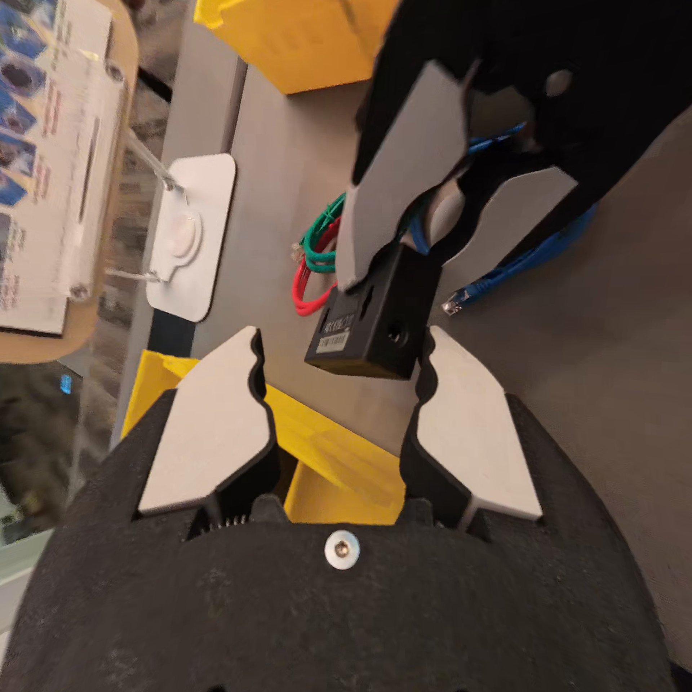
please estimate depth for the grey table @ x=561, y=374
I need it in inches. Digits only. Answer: 7.9
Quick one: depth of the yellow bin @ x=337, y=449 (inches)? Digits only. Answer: 8.4
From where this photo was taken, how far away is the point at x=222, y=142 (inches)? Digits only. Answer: 15.6
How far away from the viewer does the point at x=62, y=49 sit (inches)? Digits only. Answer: 9.3
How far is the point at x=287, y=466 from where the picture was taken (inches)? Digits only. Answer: 12.4
